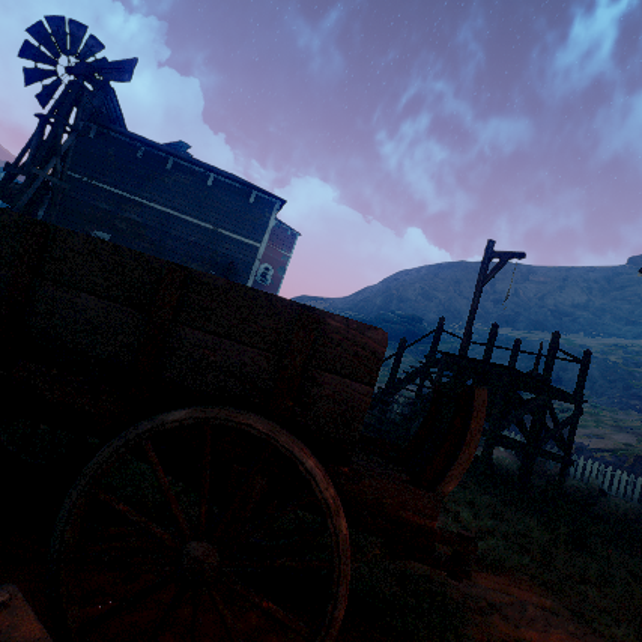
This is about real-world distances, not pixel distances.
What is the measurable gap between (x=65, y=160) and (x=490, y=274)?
38.9 feet

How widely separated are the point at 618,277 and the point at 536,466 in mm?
67892

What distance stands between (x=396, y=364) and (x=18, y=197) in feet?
34.8

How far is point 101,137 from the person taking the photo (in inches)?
713

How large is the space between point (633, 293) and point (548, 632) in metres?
75.5

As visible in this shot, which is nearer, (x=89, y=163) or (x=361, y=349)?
(x=361, y=349)

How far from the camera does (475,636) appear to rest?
3.38 m

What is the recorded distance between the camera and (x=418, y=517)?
2.08m

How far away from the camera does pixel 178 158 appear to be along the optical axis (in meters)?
18.6

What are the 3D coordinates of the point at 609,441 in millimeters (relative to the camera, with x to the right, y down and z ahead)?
(15079, 6166, 25158)

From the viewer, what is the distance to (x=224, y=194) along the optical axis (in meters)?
19.4

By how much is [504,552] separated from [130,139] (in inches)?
727

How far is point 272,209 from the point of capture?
65.3 feet

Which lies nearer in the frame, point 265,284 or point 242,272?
point 242,272

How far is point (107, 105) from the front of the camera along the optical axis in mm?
19508

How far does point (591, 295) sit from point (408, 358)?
3560 centimetres

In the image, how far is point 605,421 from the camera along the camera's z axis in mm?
30074

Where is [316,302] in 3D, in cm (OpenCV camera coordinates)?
(-75, -329, 7783)

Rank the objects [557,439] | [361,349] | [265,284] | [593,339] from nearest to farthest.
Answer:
[361,349] < [557,439] < [265,284] < [593,339]

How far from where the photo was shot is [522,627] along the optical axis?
148 inches

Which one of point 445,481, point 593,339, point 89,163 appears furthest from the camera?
point 593,339

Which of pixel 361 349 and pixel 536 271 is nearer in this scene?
pixel 361 349

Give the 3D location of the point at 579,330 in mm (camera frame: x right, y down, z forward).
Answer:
(34046, 930, 62415)
